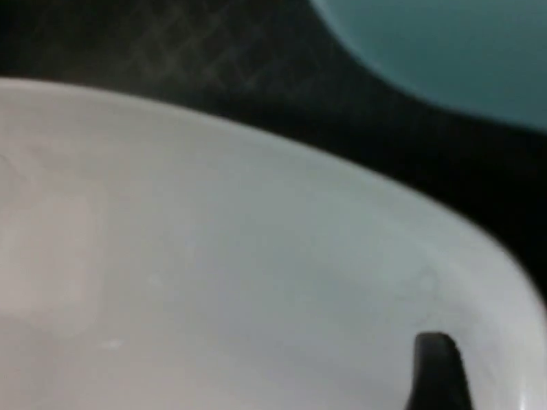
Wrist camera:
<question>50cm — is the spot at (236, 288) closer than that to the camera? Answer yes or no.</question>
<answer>Yes</answer>
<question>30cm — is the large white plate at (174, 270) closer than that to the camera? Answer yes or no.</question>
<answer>Yes</answer>
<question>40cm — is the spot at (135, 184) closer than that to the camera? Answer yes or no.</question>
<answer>Yes</answer>
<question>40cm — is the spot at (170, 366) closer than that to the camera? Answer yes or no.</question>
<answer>Yes</answer>
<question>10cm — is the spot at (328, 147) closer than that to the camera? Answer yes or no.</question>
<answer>No</answer>
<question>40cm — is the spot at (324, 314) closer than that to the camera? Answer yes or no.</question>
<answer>Yes</answer>
